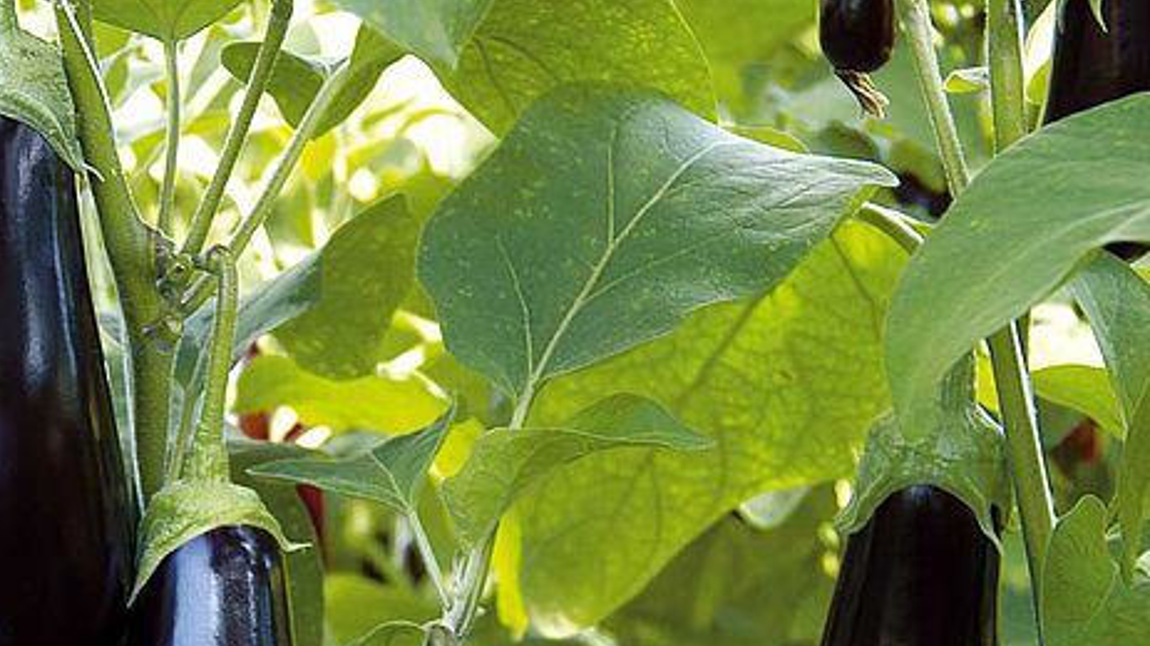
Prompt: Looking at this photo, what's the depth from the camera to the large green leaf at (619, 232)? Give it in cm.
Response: 118.3 cm

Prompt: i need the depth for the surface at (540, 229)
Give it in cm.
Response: 119.1 cm

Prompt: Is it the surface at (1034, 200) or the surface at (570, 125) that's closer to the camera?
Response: the surface at (1034, 200)

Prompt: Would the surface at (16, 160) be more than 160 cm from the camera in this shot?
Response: nope

